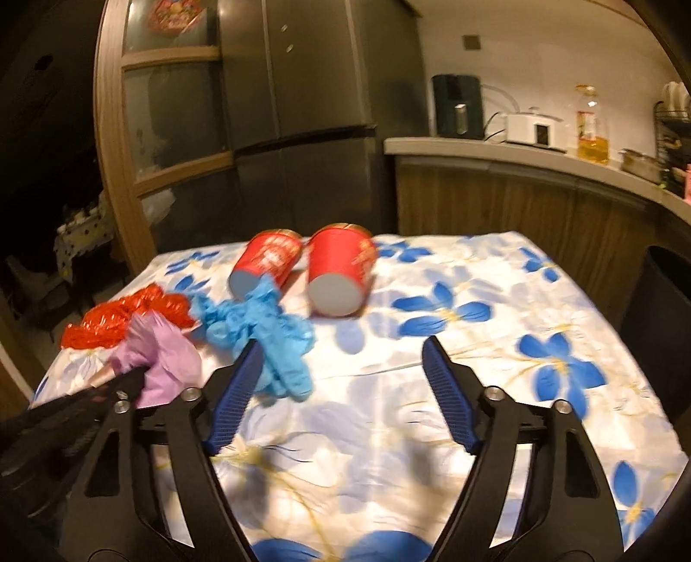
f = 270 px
Seen from the camera, which is farther off, the table at (474, 346) or the kitchen counter at (540, 155)? -> Looks like the kitchen counter.
Need depth of the steel fridge at (311, 129) from the camera. -> Around 0.775 meters.
How far would I have to move to get from the table at (474, 346) to the steel fridge at (311, 129) in a straight line? -> Approximately 0.823 meters.
